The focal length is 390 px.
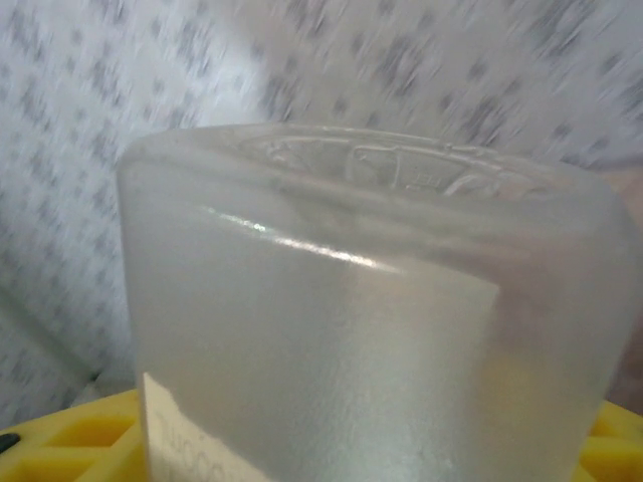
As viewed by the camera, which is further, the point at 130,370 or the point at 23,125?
the point at 130,370

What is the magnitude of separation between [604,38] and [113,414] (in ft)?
1.177

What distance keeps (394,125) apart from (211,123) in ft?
0.601

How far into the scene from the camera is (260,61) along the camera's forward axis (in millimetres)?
347

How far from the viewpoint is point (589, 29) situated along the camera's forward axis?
274 mm

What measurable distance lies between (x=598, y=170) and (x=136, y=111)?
44.5 centimetres

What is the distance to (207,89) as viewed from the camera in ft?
1.232

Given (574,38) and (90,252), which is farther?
(90,252)

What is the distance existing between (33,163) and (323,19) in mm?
420

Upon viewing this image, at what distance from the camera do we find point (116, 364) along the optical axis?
79.8 centimetres

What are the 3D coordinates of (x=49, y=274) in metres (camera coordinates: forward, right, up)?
(0.652, -0.458, -0.056)

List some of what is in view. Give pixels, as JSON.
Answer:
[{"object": "clear bottle", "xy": [372, 321]}]

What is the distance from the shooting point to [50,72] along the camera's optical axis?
1.338ft

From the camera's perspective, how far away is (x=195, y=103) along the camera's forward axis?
389mm

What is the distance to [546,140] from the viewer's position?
0.327 metres

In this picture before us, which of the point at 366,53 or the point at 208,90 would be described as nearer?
the point at 366,53

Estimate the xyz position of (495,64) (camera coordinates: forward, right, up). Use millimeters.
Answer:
(302, 134, 137)

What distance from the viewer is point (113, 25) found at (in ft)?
1.181
